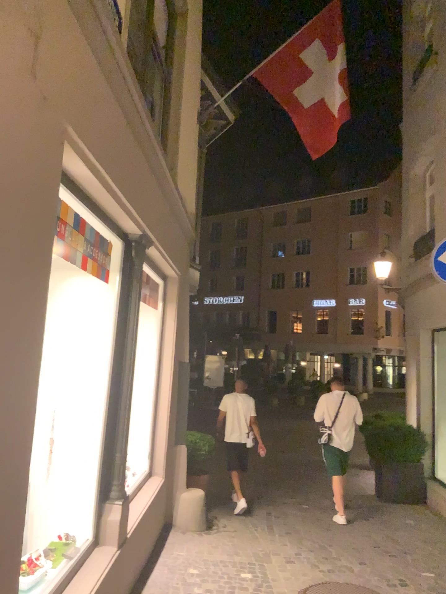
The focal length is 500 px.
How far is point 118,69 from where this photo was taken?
2.57m

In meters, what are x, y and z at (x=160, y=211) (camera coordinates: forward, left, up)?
(4.20, 0.52, 0.67)

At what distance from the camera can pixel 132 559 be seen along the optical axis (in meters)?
3.93

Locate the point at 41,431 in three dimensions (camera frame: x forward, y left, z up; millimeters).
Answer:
(3527, 1279, -1002)

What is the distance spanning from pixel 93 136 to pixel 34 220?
841 mm

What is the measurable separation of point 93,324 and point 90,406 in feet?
1.91

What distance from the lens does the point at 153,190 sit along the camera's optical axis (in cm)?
380

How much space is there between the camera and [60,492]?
350 centimetres

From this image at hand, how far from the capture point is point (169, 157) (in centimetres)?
438

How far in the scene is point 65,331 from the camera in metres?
3.64

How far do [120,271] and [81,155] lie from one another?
1.57m

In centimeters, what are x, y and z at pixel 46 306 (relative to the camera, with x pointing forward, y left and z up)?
(365, 129, -12)

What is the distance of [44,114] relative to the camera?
1811mm

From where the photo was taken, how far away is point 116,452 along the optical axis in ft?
12.0

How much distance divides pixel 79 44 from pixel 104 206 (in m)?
1.05

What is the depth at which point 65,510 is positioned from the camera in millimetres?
3484
